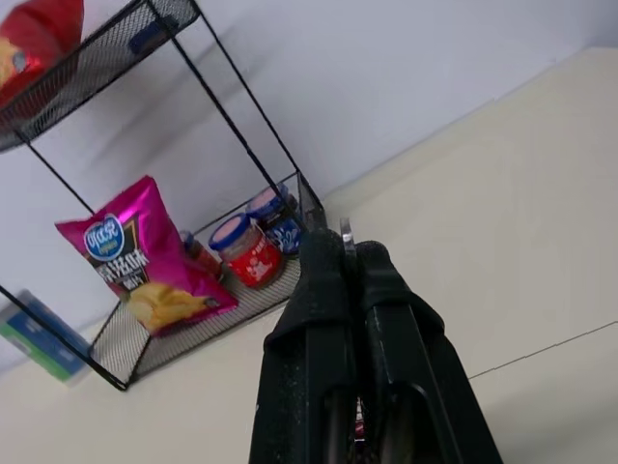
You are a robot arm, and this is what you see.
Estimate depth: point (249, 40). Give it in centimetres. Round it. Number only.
48
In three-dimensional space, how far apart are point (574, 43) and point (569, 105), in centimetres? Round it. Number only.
15
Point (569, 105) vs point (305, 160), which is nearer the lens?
point (569, 105)
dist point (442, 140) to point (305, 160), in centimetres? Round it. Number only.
19
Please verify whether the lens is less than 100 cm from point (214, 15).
yes
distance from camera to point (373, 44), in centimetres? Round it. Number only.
49
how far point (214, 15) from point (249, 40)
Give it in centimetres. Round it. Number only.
5
